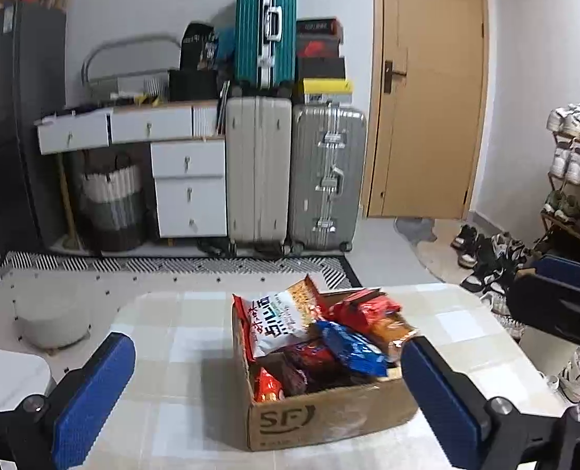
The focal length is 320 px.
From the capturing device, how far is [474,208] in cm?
323.2

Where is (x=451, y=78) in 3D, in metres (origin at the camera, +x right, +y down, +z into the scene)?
(1.582, -1.528, 2.555)

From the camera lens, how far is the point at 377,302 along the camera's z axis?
0.423 metres

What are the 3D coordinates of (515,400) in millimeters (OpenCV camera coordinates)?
(414, 291, 412)

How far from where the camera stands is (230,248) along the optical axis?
6.677ft

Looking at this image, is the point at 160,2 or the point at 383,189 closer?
the point at 160,2

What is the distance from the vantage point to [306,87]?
6.092 ft

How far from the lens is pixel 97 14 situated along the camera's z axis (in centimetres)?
157.8

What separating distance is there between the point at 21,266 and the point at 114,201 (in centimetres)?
86.9

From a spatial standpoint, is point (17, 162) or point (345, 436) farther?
point (17, 162)

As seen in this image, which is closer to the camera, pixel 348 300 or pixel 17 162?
pixel 348 300

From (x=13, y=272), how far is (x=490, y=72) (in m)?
4.595

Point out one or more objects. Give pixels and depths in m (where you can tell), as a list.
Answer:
- dark fridge (0, 125)
- brown cardboard box (328, 416): 0.345 m
- door (426, 73)
- blue pack (352, 346): 0.364 m

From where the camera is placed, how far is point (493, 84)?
2655mm

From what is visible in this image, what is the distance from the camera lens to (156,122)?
1654 millimetres

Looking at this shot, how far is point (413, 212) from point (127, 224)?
2.553m

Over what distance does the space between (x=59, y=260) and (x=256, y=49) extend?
6.115ft

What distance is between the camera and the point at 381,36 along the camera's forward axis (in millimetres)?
2297
